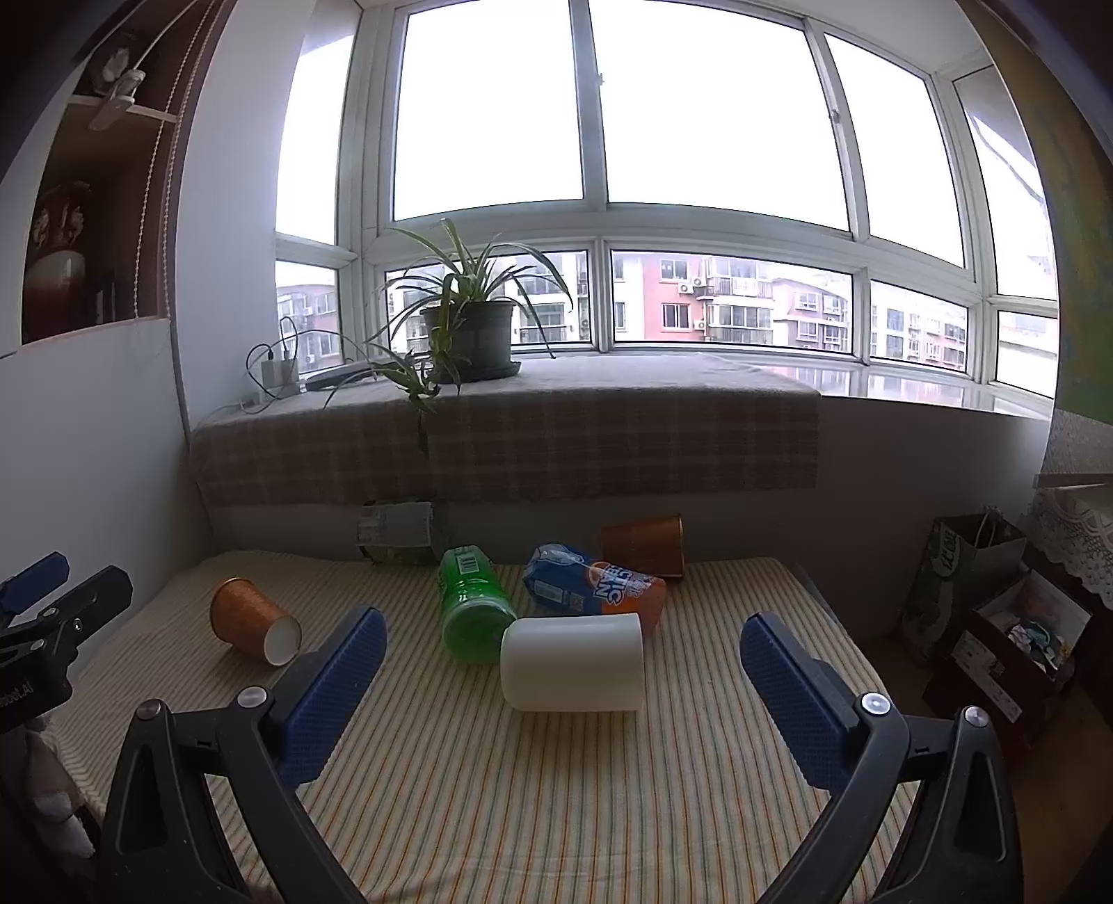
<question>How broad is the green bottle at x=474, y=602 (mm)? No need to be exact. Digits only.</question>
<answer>58</answer>
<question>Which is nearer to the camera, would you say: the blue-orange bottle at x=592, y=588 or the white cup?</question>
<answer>white cup</answer>
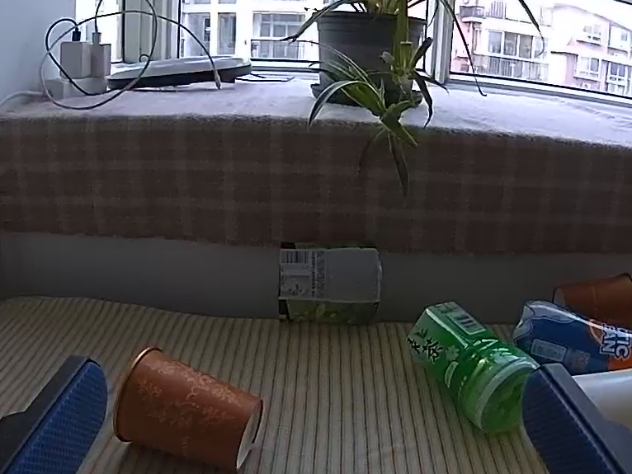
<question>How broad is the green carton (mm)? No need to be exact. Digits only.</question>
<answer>96</answer>
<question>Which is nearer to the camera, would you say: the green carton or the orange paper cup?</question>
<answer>orange paper cup</answer>
